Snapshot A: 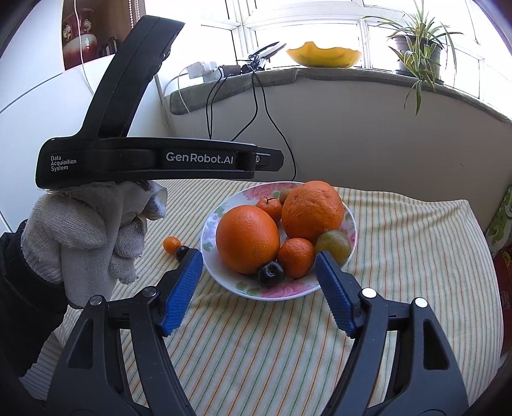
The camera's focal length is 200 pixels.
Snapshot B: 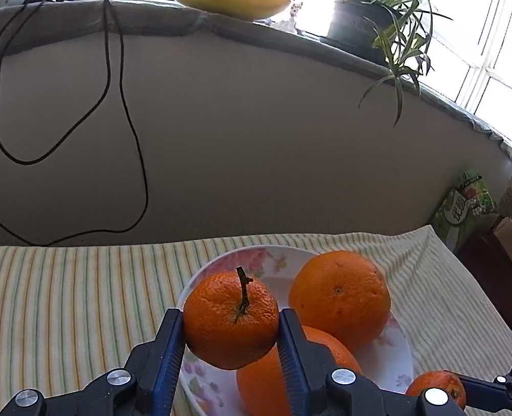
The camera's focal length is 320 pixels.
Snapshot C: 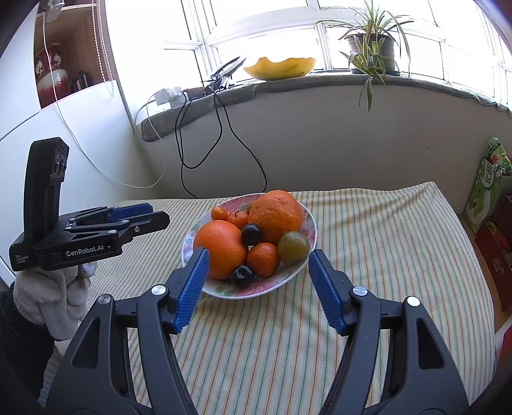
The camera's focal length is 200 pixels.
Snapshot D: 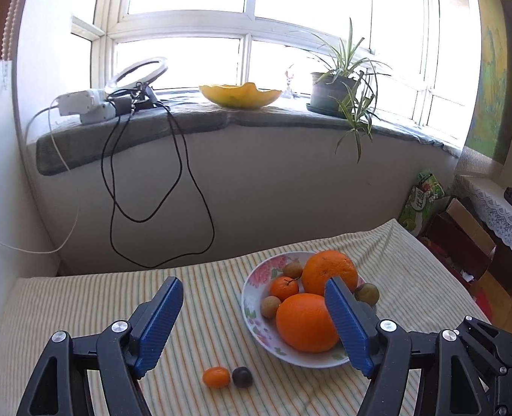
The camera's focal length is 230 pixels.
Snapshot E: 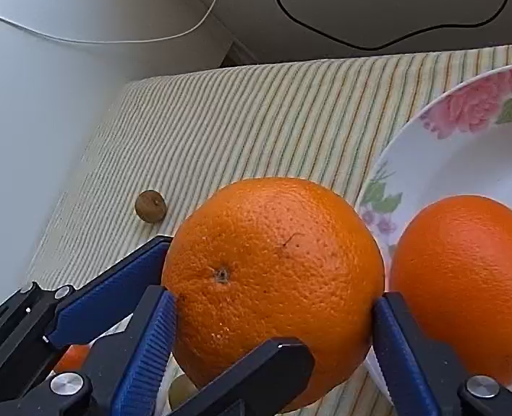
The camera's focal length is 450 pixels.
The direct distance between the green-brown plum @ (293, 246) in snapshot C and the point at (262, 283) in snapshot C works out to 5 cm.
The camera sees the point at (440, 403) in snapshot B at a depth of 6 cm.
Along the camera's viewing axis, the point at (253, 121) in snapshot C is 47 cm out.
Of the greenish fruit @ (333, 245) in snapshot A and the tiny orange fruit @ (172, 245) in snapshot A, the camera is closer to the greenish fruit.
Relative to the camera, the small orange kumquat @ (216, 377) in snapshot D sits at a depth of 18 cm.
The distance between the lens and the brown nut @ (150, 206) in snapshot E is 35 cm.
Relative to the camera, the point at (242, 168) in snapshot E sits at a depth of 32 cm.
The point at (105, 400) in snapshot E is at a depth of 8 cm.
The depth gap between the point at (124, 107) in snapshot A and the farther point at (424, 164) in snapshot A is 28 cm.
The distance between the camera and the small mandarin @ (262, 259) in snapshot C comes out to 19 cm.
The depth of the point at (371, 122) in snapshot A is 36 cm.
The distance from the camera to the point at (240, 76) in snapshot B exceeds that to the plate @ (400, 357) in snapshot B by 19 cm.
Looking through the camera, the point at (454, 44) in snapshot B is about 135 cm away.
